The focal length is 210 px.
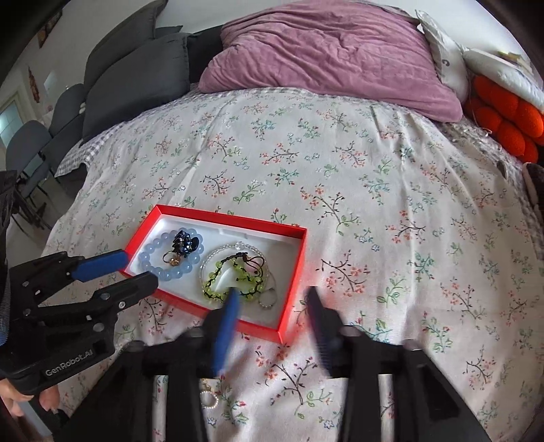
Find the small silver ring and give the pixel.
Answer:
(267,300)

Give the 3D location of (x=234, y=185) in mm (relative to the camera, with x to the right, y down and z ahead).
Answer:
(-56, -77, 291)

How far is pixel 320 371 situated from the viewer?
0.507 feet

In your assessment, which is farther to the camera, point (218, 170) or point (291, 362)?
point (218, 170)

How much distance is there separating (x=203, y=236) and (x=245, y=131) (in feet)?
0.769

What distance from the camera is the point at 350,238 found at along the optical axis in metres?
0.231

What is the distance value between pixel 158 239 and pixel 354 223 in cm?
22.7

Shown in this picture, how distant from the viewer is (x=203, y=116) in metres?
0.391

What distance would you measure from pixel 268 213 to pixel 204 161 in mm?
167

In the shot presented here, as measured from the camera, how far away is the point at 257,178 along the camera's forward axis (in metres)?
0.291

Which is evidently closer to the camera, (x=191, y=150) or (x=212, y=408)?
(x=212, y=408)

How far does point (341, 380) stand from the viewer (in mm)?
147

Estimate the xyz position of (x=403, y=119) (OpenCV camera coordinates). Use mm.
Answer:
(270, -248, 321)

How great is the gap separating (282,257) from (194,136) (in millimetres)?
327

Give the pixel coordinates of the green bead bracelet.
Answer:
(235, 282)

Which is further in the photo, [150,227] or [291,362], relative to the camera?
[150,227]

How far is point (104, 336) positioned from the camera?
2.77 inches

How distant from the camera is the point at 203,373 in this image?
62 millimetres

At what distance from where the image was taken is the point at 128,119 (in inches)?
24.56

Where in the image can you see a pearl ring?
(208,398)
